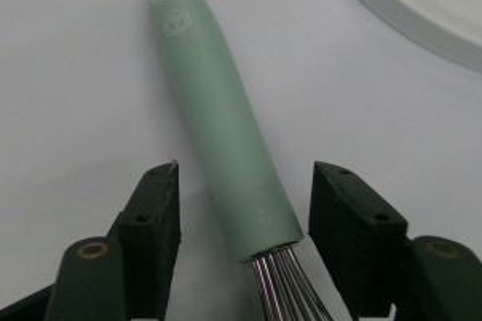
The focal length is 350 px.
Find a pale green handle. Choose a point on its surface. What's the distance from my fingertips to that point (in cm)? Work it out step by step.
Where the fingertips would meet: pixel (240, 194), depth ≈ 11.4 cm
Pale green handle: pixel (259, 221), depth ≈ 9.9 cm
Forward = object depth - fingertip depth = 9.9 - 11.4 = -1.5 cm
Right of the fingertips ≈ 0.4 cm
Down from the fingertips ≈ 0.7 cm
Straight-line distance = √(forward² + right² + down²) = √((-1.5)² + 0.4² + 0.7²) = 1.7 cm
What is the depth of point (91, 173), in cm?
12.9
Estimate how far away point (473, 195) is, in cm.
13.2
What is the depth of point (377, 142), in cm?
13.7
